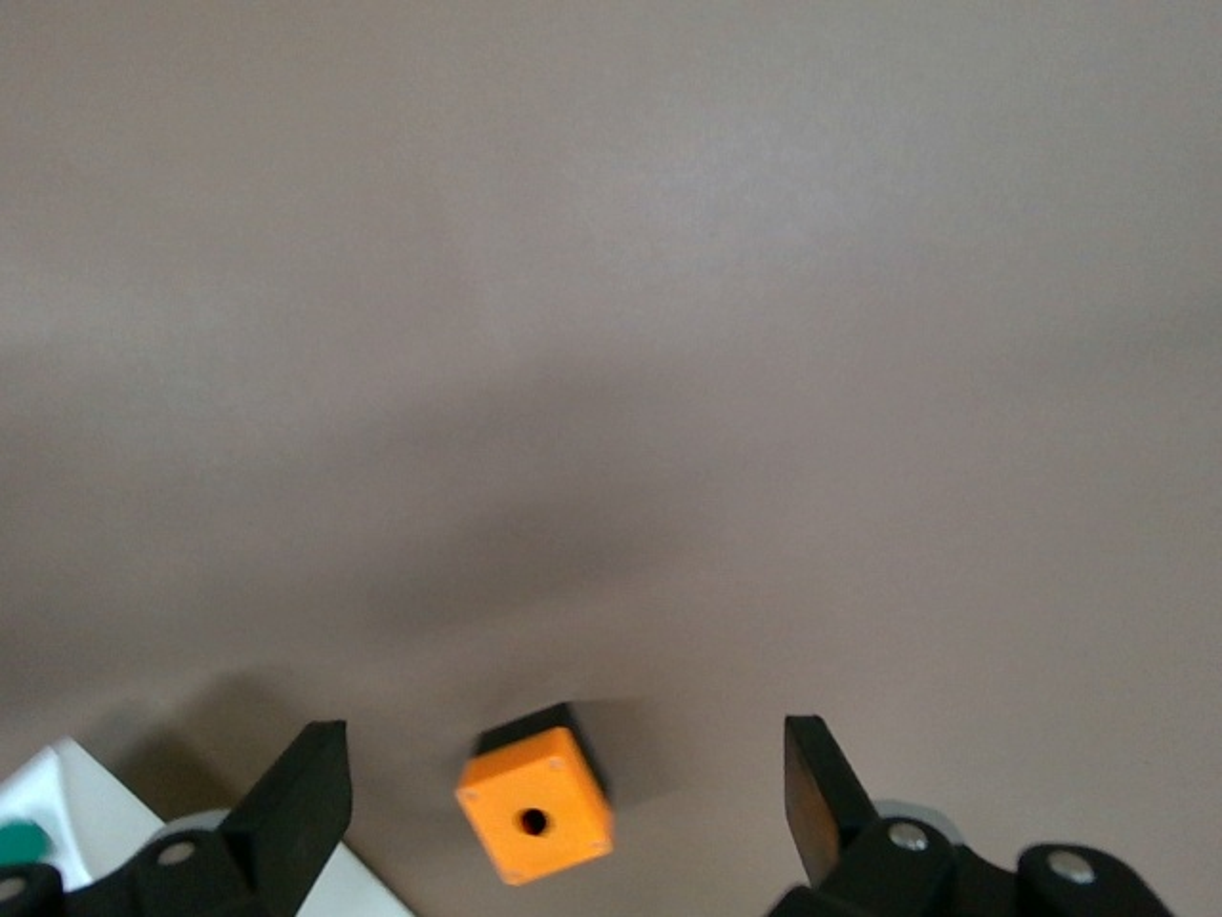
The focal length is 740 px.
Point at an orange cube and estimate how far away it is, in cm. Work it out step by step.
Pixel: (537, 801)
Edges: (505, 724), (561, 872)
Apparent size = √((561 - 505)² + (872 - 724)²) = 158 px
Real size ≈ 10.2 cm
Distance = focal length × real size / apparent size = 740 × 10.2 / 158 = 47.8 cm
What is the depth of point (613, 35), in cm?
41.7
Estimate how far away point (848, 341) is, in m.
0.45
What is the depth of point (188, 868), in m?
0.10
